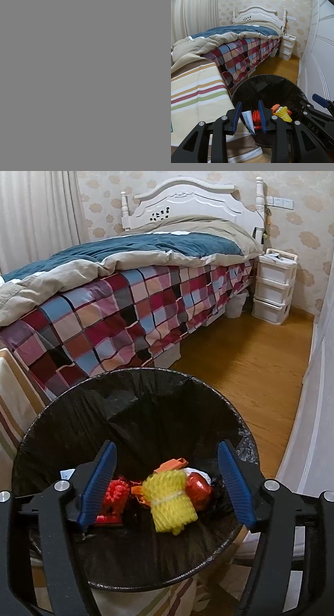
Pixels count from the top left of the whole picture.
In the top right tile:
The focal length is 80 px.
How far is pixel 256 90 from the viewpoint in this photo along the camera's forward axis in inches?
12.08

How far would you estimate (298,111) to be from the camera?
0.245 meters

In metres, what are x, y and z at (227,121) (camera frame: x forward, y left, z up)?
(0.069, 0.026, -0.041)

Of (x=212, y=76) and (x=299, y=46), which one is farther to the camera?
(x=299, y=46)

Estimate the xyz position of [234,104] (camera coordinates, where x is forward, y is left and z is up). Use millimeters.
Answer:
(227, 56, -70)

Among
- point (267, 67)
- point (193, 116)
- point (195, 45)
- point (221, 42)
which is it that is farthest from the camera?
point (267, 67)

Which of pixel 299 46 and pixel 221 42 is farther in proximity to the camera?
pixel 299 46

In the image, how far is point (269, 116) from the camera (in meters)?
0.079

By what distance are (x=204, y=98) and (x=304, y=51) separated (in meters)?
2.043

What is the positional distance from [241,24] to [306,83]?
1942 mm

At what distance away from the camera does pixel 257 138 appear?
0.201 meters

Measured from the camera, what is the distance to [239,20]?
1756 mm

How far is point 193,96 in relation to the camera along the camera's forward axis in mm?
140

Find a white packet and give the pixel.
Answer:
(248,119)

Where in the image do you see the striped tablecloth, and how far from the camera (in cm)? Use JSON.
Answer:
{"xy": [192, 100], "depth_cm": 13.1}

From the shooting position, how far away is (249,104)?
0.293 m

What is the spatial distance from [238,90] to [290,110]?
0.786 ft

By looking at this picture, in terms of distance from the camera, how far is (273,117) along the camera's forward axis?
0.242 feet

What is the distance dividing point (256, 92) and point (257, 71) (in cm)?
97.5
